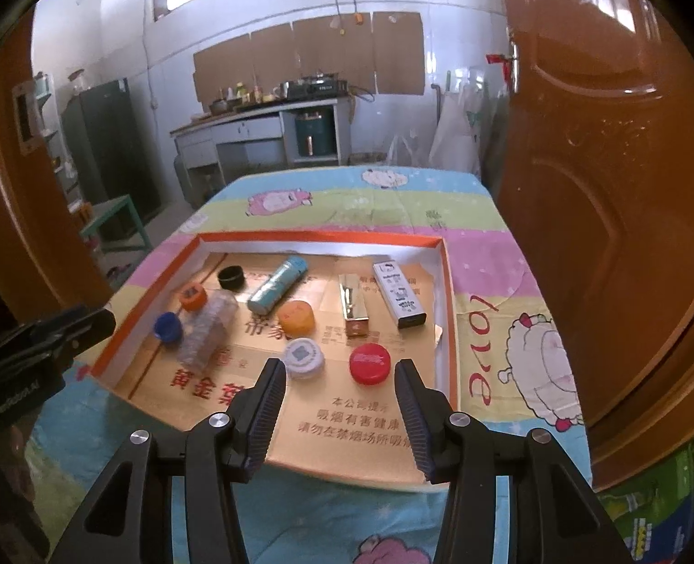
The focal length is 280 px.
Distance of pixel (297, 337) relative to pixel (398, 138) (centimetres)? Number only. Answer: 118.6
What's the depth to pixel (398, 138) (centimetres)? Number only. Answer: 114.5
Please report the distance between the lens and pixel (504, 317). [centimetres] Number only. Answer: 23.1
Distance of pixel (136, 184) from the lens (centimetres)? Number only. Answer: 201.8
Checking: how far is pixel (188, 308) from pixel (528, 298) (centimetres)? Number only. Answer: 34.6
I'd like the distance from the camera to pixel (188, 308). [centimetres] Number only. Answer: 25.2
What depth would a depth sensor at the camera report for pixel (297, 337) (centimetres)? Number only. Answer: 22.5
Estimate the distance between the camera and pixel (153, 311). [centimetres] Number only. Answer: 25.4
